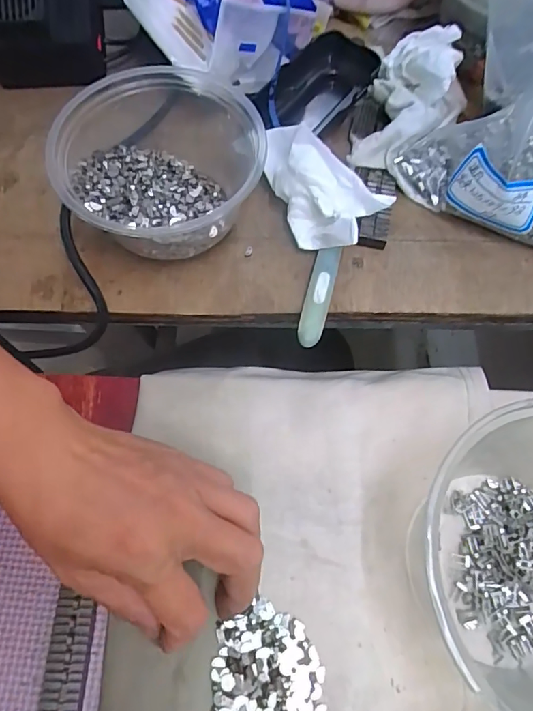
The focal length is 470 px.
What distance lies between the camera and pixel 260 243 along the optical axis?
296mm

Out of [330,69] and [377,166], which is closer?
[377,166]

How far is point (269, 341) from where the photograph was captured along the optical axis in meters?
0.46

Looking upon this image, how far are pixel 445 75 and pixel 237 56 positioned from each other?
4.97 inches

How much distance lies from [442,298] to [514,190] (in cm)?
6.8

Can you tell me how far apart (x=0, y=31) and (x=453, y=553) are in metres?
0.41

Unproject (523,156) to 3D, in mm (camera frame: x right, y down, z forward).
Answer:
(149, -115, 272)

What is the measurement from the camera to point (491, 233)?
0.982 feet

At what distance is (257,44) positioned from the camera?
291 mm

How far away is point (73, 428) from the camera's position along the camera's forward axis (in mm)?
224

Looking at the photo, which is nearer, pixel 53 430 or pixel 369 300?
pixel 53 430

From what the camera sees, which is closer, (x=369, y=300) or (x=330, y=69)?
(x=369, y=300)

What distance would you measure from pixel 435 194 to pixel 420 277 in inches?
2.26

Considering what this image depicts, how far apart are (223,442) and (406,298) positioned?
0.14 meters

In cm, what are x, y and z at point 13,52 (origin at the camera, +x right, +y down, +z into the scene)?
(-16.0, -19.2, 29.8)

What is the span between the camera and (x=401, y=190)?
30.7cm

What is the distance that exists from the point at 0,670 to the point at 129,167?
27.7cm

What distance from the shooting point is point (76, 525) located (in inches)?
7.58

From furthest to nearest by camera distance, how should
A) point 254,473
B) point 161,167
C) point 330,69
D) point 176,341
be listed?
1. point 176,341
2. point 330,69
3. point 161,167
4. point 254,473

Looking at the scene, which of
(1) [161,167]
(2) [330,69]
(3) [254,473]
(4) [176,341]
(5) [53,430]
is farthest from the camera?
(4) [176,341]

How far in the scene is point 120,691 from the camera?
22.9 cm

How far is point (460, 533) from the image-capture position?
0.871 feet

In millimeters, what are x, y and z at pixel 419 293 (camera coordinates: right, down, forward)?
(92, -37, 283)
